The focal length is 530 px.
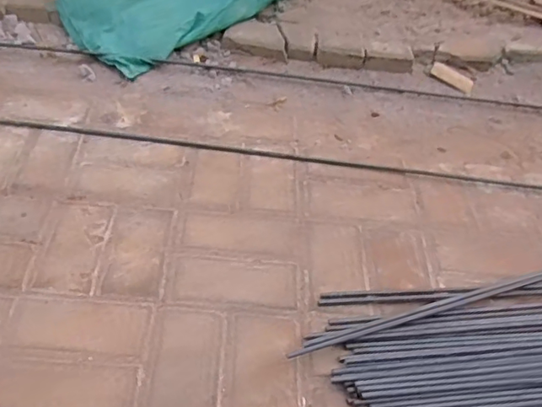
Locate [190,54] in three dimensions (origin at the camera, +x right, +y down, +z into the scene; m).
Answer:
(-0.187, -0.328, 1.236)

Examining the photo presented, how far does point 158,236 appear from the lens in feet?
2.82

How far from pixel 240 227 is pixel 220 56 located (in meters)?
0.50

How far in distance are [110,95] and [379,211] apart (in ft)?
2.00

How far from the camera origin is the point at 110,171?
3.159 ft

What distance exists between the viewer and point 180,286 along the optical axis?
786 mm

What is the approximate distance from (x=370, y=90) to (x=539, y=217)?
437 mm

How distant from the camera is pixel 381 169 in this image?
1.05m

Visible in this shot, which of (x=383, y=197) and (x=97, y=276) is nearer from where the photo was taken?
(x=97, y=276)

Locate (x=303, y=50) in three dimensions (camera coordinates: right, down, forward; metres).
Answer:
(0.063, -0.329, 1.253)

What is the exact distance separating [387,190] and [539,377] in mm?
391

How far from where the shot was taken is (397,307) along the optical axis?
80.4cm

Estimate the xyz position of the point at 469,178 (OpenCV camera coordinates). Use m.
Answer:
(0.364, -0.039, 1.062)

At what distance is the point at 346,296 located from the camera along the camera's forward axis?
2.647 ft

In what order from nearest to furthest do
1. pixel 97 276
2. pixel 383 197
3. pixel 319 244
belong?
pixel 97 276 → pixel 319 244 → pixel 383 197

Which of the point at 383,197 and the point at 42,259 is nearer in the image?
the point at 42,259

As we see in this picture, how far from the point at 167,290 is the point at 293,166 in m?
0.37

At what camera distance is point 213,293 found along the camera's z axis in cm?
78.2

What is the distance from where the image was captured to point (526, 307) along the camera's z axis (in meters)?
0.84

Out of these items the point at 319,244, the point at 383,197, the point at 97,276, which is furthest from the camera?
the point at 383,197

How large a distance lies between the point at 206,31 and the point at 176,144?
1.112 ft

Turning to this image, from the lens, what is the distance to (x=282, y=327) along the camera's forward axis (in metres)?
0.75
